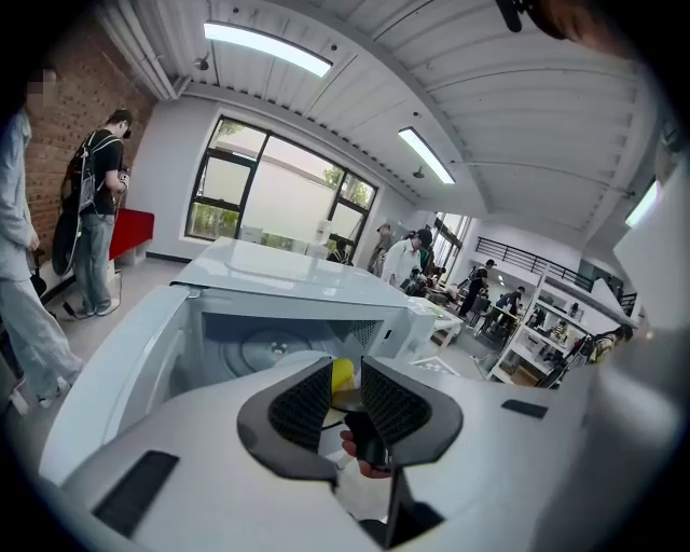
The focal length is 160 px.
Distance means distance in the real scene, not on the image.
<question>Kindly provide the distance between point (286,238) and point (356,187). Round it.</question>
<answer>1.9 m</answer>
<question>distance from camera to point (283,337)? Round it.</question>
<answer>0.4 m</answer>
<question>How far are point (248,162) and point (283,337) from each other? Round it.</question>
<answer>3.2 m</answer>
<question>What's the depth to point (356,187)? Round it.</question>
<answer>3.4 m</answer>
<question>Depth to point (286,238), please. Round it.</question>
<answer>3.2 m</answer>
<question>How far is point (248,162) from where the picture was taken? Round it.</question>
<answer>2.2 m</answer>
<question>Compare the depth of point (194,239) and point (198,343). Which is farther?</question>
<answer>point (194,239)</answer>
